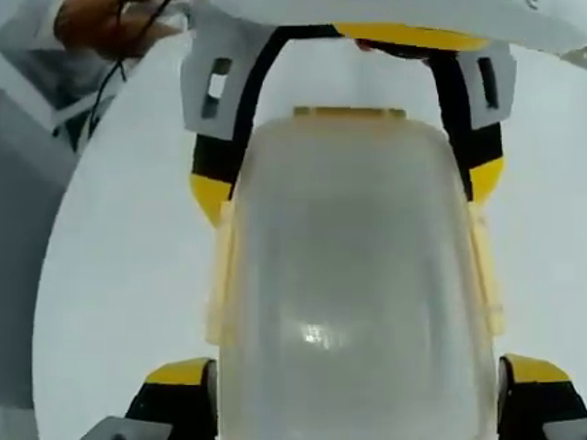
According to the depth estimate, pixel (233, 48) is 83 millimeters from the camera.
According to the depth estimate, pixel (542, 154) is 208 millimeters from the camera.
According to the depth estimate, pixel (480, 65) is 80 millimeters from the camera.
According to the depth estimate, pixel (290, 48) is 310 millimeters from the camera.
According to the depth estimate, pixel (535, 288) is 154 millimeters from the camera.
